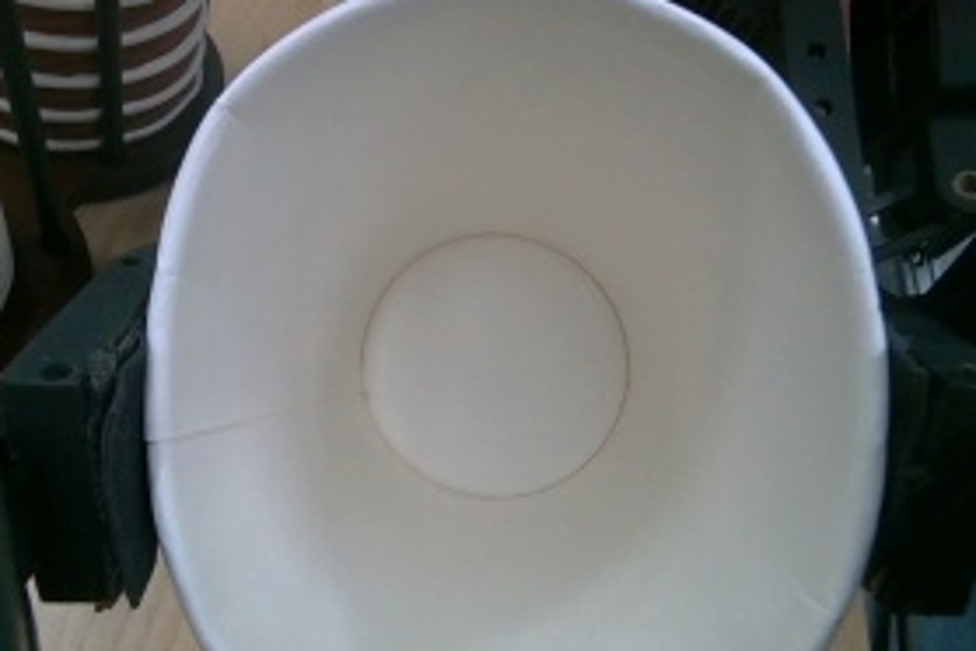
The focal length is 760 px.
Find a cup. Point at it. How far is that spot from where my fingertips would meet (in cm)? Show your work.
Where the fingertips would meet: at (456, 290), depth ≈ 11.2 cm
Cup: at (505, 365), depth ≈ 10.4 cm
Ahead = object depth - fingertip depth = 10.4 - 11.2 = -0.8 cm
Right of the fingertips ≈ 0.6 cm
Down from the fingertips ≈ 1.0 cm
Distance = sqrt(ahead^2 + right^2 + down^2) = sqrt((-0.8)^2 + 0.6^2 + 1.0^2) = 1.4 cm
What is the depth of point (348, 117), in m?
0.079
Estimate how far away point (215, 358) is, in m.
0.078
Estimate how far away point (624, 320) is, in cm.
9.6
